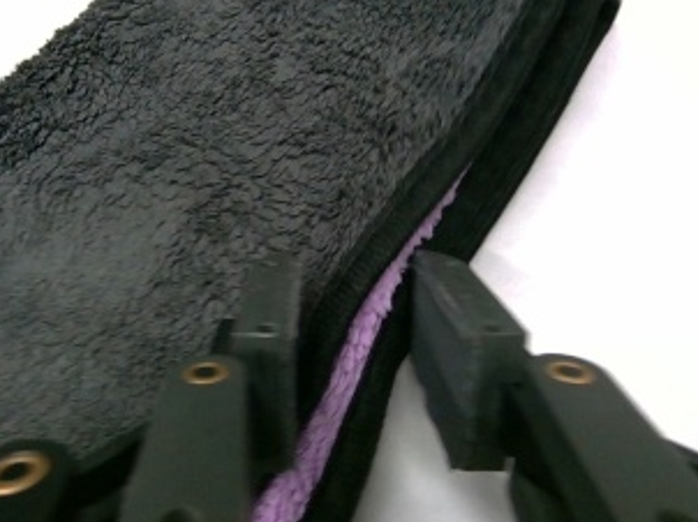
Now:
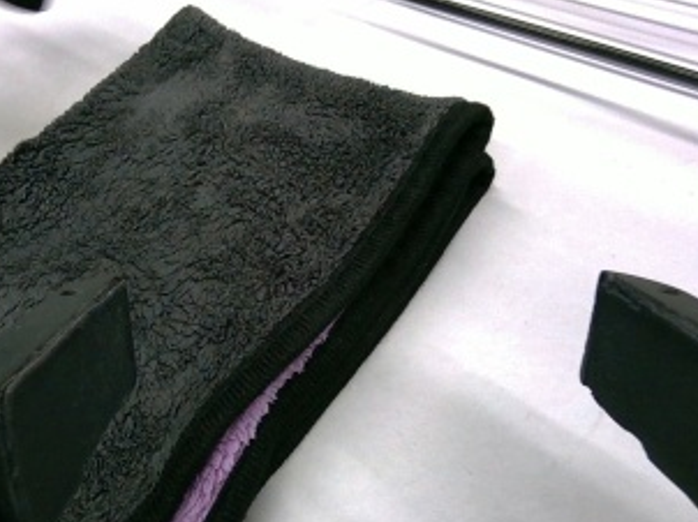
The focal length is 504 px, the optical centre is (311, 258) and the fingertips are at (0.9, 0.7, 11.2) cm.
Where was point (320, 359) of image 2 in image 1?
[449, 220]
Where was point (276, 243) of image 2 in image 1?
[379, 101]
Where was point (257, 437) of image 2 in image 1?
[393, 308]
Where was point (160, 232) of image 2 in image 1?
[240, 112]
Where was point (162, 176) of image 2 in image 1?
[231, 54]
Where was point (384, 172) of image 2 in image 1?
[497, 5]
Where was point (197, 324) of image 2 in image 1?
[303, 203]
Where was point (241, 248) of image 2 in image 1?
[338, 115]
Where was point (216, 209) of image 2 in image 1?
[300, 79]
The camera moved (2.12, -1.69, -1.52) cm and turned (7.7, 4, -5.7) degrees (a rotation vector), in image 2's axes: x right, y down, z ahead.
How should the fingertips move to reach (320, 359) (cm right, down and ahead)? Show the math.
Same point in image 1: (449, 220)
Lens distortion: small
With the camera's turn undone = (449, 220) rotated by (-7.7, -4, 5.7) degrees = (412, 300)
Shift in x = 412 - 320 = 92 px
Pixels from centre = 412 - 311 = 101 px
Depth = (focal length * move right - pixels from centre * move ahead) / shift = (504 * 2.12 - 101 * (-1.52)) / 92 = (1068.48 - (-153.52)) / 92 = 1222 / 92 = 13.3 cm
Right of the camera = (x - centre x) * depth / focal length = (320 - 311) * 13.3 / 504 = 0.2 cm
Down from the camera = (y - centre y) * depth / focal length = (359 - 258) * 13.3 / 504 = 2.7 cm
From the fingertips = (right, down, depth) - fingertips = (0.2, 2.7, 13.3) - (0.9, 0.7, 11.2) = (-0.7, 2.0, 2.1) cm
Between the fingers? no
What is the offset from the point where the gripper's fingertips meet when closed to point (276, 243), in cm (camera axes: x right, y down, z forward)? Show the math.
Same point in image 1: (379, 101)
Lens distortion: small
With the camera's turn undone = (379, 101) rotated by (-7.7, -4, 5.7) degrees = (353, 179)
Shift in x = 353 - 276 = 77 px
Pixels from centre = 353 - 311 = 42 px
Depth = (focal length * move right - pixels from centre * move ahead) / shift = (504 * 2.12 - 42 * (-1.52)) / 77 = (1068.48 - (-63.84)) / 77 = 1132.32 / 77 = 14.7 cm
Right of the camera = (x - centre x) * depth / focal length = (276 - 311) * 14.7 / 504 = -1.0 cm
Down from the camera = (y - centre y) * depth / focal length = (243 - 258) * 14.7 / 504 = -0.4 cm
From the fingertips = (right, down, depth) - fingertips = (-1.0, -0.4, 14.7) - (0.9, 0.7, 11.2) = (-1.9, -1.1, 3.5) cm
Between the fingers? no
